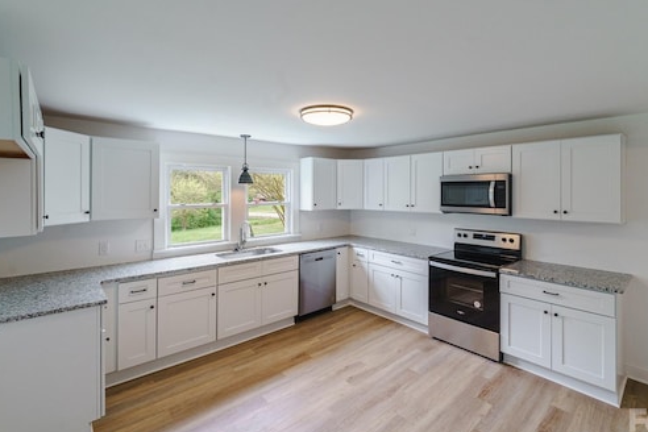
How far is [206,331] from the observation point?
3230 mm

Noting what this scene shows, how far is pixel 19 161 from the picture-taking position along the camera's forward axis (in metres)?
1.91

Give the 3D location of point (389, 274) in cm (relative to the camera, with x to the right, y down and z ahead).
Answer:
(84, 73, 393)

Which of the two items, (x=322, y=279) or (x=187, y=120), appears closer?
(x=187, y=120)

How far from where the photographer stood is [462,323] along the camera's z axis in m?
3.19

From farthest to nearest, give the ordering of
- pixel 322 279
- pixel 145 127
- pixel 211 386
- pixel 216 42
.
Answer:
pixel 322 279 > pixel 145 127 > pixel 211 386 > pixel 216 42

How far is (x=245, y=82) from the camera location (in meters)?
1.97

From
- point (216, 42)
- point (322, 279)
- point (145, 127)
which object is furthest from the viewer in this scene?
point (322, 279)

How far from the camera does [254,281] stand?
3.54m

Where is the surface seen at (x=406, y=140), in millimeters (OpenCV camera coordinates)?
(1104, -1007, 4028)

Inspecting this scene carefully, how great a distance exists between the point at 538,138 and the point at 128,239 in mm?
4356

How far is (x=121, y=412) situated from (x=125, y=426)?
0.18m

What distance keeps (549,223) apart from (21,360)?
4261 millimetres

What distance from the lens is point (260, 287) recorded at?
141 inches

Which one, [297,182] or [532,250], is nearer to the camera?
[532,250]

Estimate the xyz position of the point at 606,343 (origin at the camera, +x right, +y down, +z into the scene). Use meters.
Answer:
(2.18, 0.98, 2.30)

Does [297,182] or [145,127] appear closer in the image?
[145,127]

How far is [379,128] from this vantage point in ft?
10.8

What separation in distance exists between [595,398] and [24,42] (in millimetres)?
4325

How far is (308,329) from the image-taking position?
379 cm

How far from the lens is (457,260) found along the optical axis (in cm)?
323

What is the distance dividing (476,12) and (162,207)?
3442 mm

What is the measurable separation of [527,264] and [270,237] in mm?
3104
